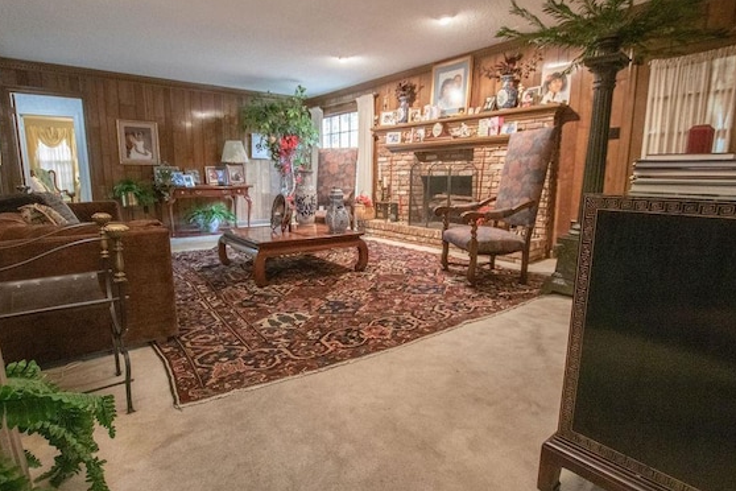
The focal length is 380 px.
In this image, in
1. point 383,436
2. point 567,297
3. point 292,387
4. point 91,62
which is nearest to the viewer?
point 383,436

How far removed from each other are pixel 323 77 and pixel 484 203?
374cm

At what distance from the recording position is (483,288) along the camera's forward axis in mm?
2982

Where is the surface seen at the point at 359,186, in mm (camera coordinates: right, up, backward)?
(-144, 970, -6344)

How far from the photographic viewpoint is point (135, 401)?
1461 millimetres

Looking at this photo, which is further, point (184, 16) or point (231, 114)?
point (231, 114)

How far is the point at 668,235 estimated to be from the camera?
838 millimetres

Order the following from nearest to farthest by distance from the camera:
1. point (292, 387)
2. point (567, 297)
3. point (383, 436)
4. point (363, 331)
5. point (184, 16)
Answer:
point (383, 436) < point (292, 387) < point (363, 331) < point (567, 297) < point (184, 16)

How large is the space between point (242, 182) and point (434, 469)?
6.51 meters

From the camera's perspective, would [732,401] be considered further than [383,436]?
No

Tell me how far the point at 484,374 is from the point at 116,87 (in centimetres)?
657

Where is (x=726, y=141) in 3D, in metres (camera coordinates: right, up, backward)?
(2.85, 0.82, -3.10)

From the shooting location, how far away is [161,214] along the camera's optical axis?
20.5 ft

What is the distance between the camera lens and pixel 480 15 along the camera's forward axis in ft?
12.0

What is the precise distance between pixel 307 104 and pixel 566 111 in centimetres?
491

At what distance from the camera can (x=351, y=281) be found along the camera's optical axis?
3.12 m

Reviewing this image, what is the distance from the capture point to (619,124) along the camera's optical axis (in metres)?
3.66

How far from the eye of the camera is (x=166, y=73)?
5648mm

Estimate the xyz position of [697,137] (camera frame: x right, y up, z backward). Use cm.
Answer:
(87, 28, -103)

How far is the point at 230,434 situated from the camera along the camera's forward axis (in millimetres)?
1274

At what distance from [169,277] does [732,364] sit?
207 cm

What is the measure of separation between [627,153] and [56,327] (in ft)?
14.6

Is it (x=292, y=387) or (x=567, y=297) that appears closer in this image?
(x=292, y=387)
